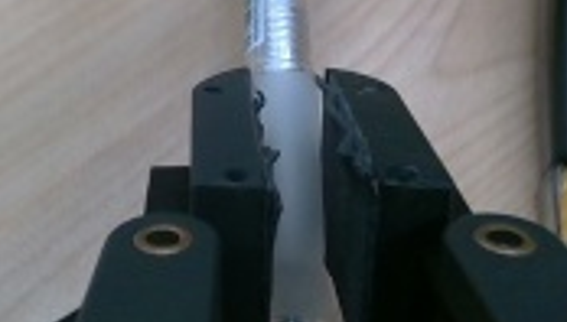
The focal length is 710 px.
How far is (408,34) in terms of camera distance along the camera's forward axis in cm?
14.4

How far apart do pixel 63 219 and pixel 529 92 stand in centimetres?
9.0

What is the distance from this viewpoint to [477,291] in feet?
0.21

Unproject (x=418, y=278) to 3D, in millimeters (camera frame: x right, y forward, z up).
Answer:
(14, 78, -12)

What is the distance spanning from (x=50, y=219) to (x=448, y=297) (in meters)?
0.07

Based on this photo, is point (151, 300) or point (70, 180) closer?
point (151, 300)

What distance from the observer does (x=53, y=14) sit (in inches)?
5.51

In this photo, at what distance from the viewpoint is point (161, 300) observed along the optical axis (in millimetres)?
62

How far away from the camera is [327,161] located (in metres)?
0.09

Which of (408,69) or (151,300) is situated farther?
(408,69)

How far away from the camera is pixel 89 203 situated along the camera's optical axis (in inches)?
4.80

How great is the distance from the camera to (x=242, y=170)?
7.5cm

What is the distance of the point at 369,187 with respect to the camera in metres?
0.08

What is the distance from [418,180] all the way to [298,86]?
2.9 cm

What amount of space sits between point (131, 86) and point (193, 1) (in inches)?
0.94

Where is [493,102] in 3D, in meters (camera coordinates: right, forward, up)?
(0.039, 0.138, 0.011)

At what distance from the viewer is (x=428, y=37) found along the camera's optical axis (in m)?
0.14

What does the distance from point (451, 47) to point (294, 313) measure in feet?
0.24

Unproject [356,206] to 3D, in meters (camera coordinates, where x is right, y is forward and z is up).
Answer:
(0.008, 0.081, -0.005)
